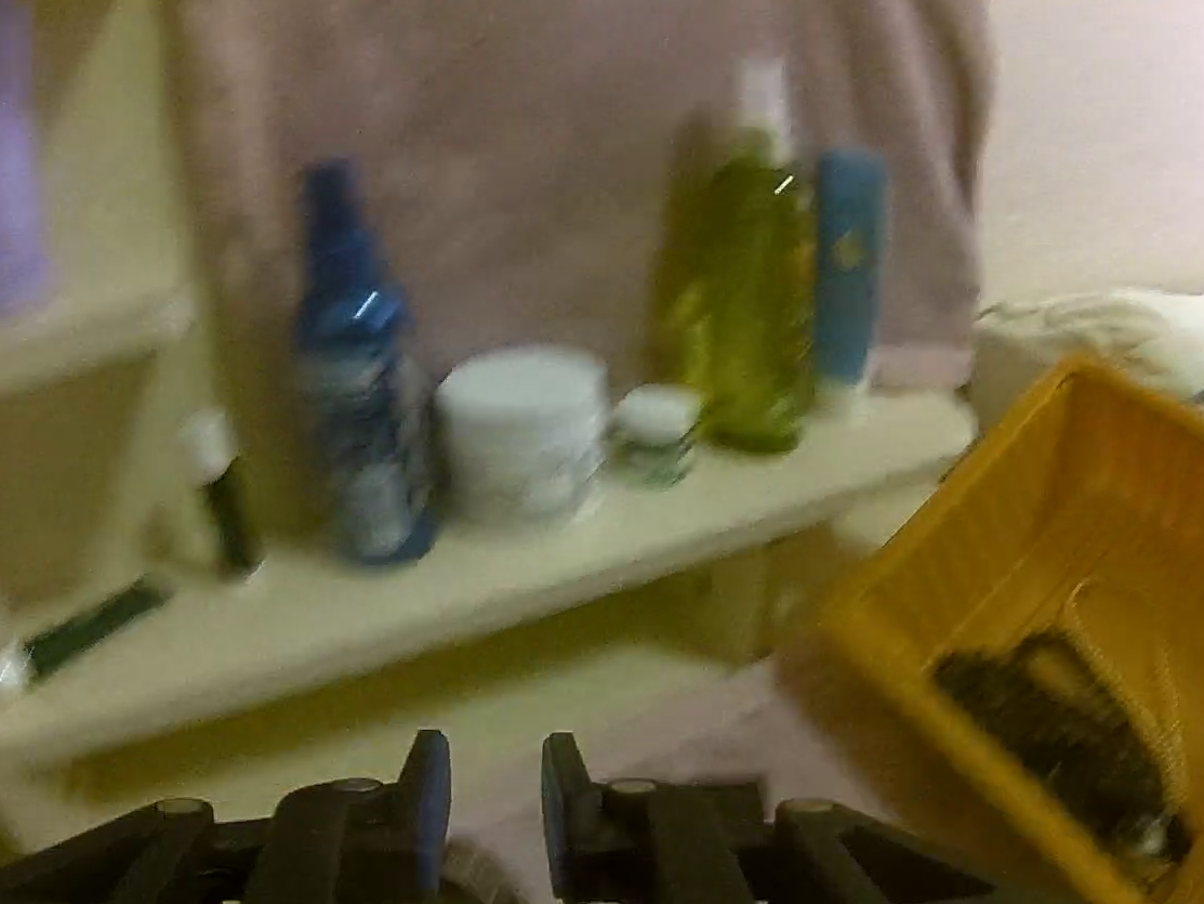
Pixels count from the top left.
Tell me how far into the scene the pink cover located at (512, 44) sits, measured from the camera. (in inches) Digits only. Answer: 10.3
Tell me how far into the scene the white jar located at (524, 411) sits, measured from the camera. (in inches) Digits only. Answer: 11.3
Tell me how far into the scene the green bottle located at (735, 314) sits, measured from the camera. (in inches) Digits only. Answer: 12.8
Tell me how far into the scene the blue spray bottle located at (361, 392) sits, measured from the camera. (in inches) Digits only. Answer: 10.4
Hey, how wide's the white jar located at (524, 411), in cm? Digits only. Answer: 6.2
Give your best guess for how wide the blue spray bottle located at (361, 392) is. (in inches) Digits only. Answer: 1.5
